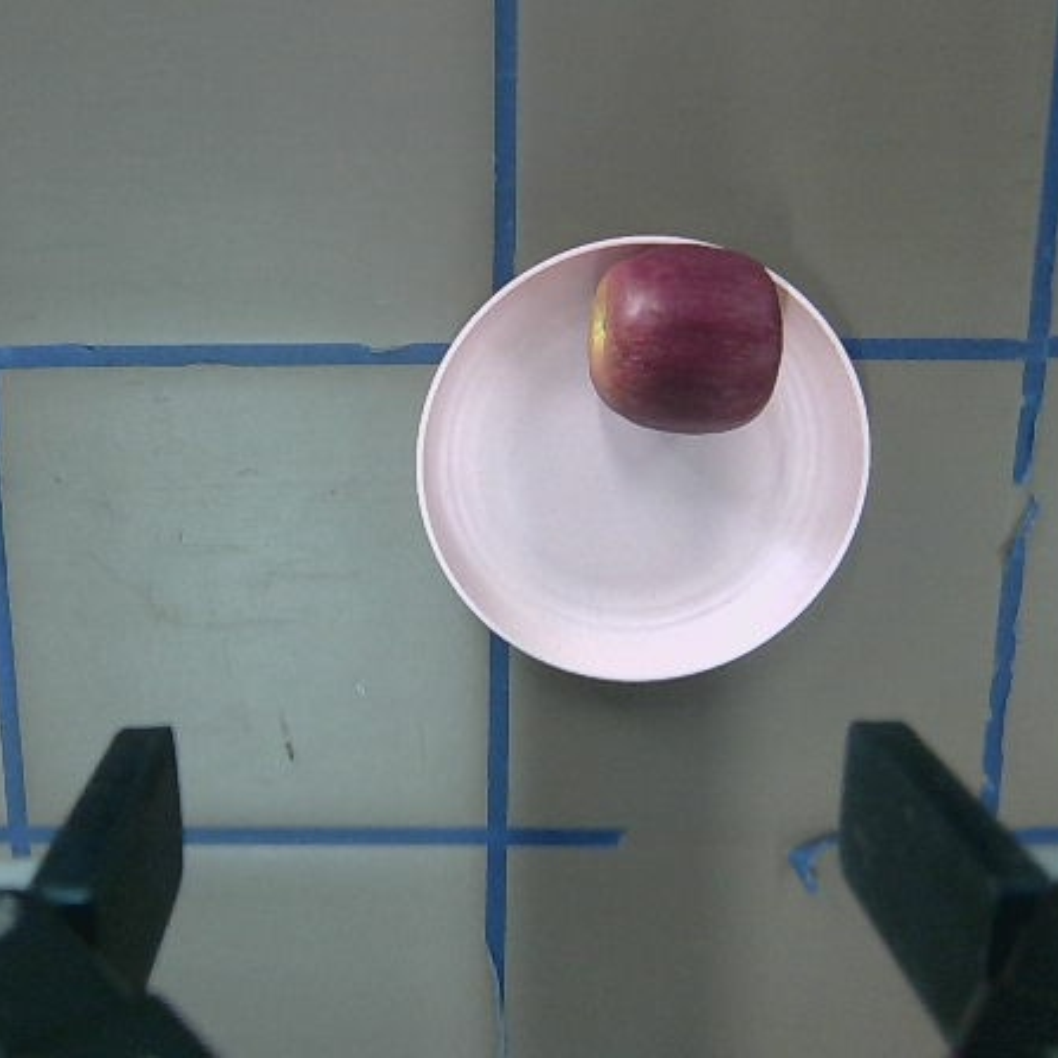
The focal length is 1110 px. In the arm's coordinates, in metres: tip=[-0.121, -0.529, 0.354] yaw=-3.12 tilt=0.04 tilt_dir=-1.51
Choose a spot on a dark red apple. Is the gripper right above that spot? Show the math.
Dark red apple: at (685, 330)
Going straight down, the gripper lands at: (473, 445)
Gap right in the image: about 0.080 m
Gap up in the image: about 0.052 m
Image right, in the arm's axes = (cos(yaw), sin(yaw)) = (cos(-3.12), sin(-3.12)) = (-1.000, -0.022)
Image up, in the arm's axes = (-sin(yaw), cos(yaw)) = (0.022, -1.000)
Move = gap right * image right + gap up * image up = 0.080 * (-1.000, -0.022) + 0.052 * (0.022, -1.000) = (-0.079, -0.054) m
New position = tip + move = (-0.121, -0.529) + (-0.079, -0.054) = (-0.200, -0.583) m
Length of the move = sqrt((-0.079)^2 + (-0.054)^2) = 0.096 m
Lined up (within 0.02 m)? 0.096 >= 0.02, so no
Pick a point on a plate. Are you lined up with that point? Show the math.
Plate: at (628, 550)
Going straight down, the gripper lands at: (473, 445)
Gap right in the image: about 0.072 m
Gap up in the image: about -0.051 m
Image right, in the arm's axes = (cos(yaw), sin(yaw)) = (cos(-3.12), sin(-3.12)) = (-1.000, -0.022)
Image up, in the arm's axes = (-sin(yaw), cos(yaw)) = (0.022, -1.000)
Move = gap right * image right + gap up * image up = 0.072 * (-1.000, -0.022) + (-0.051) * (0.022, -1.000) = (-0.073, 0.049) m
New position = tip + move = (-0.121, -0.529) + (-0.073, 0.049) = (-0.194, -0.480) m
Length of the move = sqrt((-0.073)^2 + 0.049^2) = 0.088 m
Lined up (within 0.02 m)? 0.088 >= 0.02, so no
